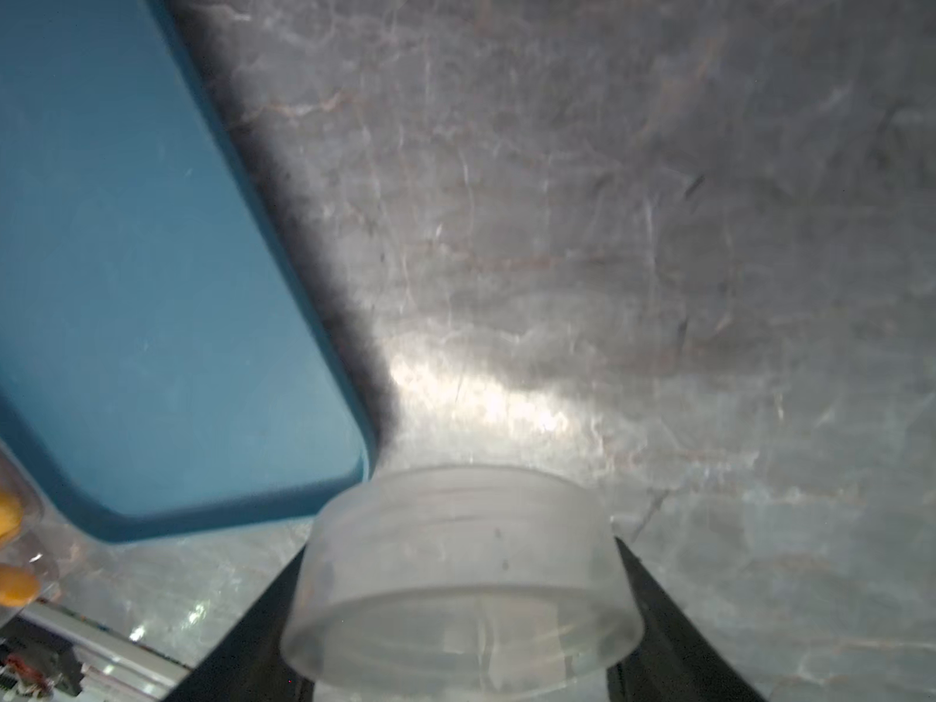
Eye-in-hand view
Question: After going 50 millimeters forward, am I still short of the blue tray at pixel (98, 291)? (Y/N)
Answer: Y

Question: To get my fingers lined up with the blue tray at pixel (98, 291), which way and how far do I move sideways?
Answer: Left: 155 millimeters

Question: To have my jaws aim straight at the blue tray at pixel (98, 291), which way in my camera view: up or down?
Answer: Up

